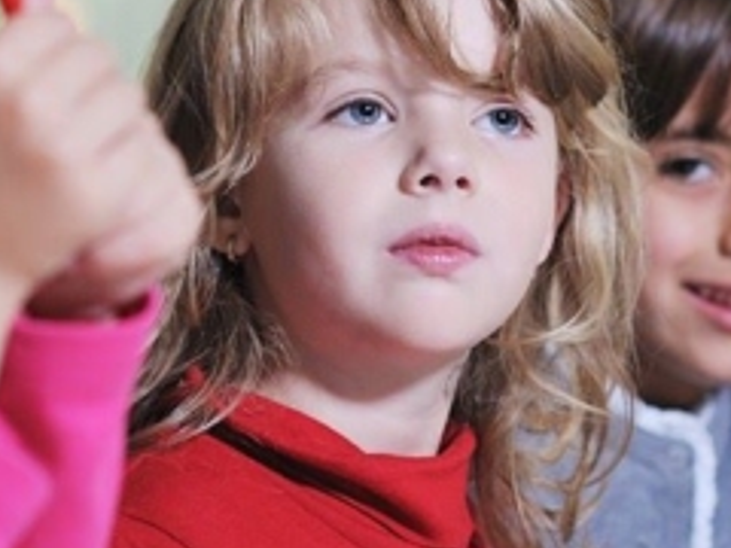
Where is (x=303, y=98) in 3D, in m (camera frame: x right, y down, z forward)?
(-0.03, -0.08, 1.31)

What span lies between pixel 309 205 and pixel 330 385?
9 centimetres

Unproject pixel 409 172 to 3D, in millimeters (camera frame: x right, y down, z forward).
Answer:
(20, -47, 1284)

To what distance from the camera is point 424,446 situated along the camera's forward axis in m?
1.38

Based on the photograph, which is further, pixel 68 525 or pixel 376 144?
pixel 376 144

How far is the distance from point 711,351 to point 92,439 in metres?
0.91

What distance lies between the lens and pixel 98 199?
2.58ft

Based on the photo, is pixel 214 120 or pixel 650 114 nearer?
pixel 214 120

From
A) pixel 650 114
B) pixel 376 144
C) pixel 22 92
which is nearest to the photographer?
pixel 22 92

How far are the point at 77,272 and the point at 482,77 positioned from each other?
506 mm

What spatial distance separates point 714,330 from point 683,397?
0.07 metres

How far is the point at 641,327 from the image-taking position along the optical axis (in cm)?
168

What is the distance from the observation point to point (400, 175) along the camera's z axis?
1.29 metres

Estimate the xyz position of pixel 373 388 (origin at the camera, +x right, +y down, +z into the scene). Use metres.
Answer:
(0.00, 0.05, 1.35)

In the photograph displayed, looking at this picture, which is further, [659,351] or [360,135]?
[659,351]

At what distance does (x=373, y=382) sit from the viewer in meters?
1.34

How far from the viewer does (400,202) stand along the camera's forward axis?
50.6 inches

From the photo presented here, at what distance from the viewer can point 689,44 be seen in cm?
164

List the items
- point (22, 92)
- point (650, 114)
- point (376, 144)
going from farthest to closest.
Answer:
point (650, 114)
point (376, 144)
point (22, 92)

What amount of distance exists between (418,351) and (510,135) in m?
0.11

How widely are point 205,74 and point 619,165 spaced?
22 cm

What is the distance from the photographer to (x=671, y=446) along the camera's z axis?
1.68m

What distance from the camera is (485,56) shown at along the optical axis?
1305 millimetres
